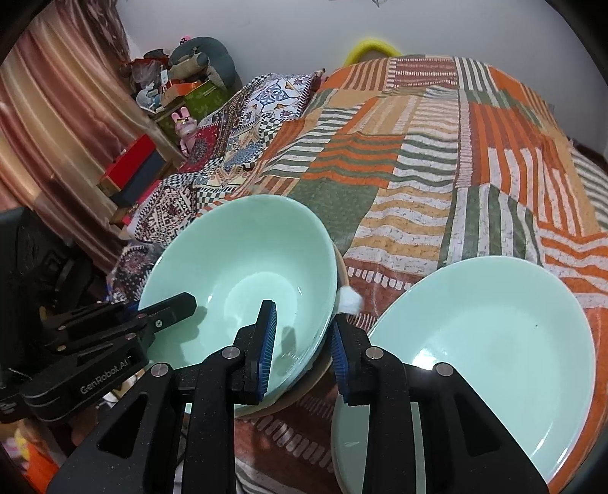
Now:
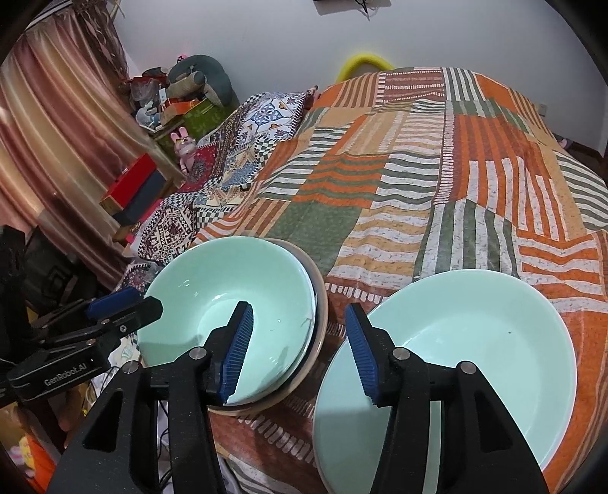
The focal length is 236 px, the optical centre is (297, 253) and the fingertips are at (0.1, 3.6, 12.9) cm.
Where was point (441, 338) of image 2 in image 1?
[467, 330]
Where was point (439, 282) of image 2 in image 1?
[469, 268]
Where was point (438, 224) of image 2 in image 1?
[463, 208]
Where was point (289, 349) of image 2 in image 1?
[306, 341]
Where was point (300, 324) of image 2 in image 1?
[318, 312]
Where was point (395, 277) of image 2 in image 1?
[419, 262]
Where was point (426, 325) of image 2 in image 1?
[452, 316]
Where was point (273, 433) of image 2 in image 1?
[282, 435]
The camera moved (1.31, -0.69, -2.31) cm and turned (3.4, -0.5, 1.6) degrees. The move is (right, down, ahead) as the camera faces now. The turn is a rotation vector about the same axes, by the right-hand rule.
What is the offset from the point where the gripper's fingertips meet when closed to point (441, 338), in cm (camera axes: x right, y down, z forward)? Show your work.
Same point in image 1: (467, 330)
Lens distortion: too large to triangulate
Depth ≈ 13.3 cm
Right of the camera ≈ 10.0 cm
Down from the camera ≈ 5.9 cm
Offset = (right, down, depth) − fingertips = (10.0, 5.9, 13.3) − (0.1, 3.6, 12.9) = (9.9, 2.3, 0.4) cm
Is that point where the fingertips would close? no
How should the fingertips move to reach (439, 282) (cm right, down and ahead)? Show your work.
Same point in image 1: (469, 268)
Lens distortion: too large to triangulate
Depth ≈ 14.2 cm
Right of the camera ≈ 10.0 cm
Down from the camera ≈ 2.1 cm
Offset = (right, down, depth) − fingertips = (10.0, 2.1, 14.2) − (0.1, 3.6, 12.9) = (9.9, -1.5, 1.3) cm
Is that point where the fingertips would close? no
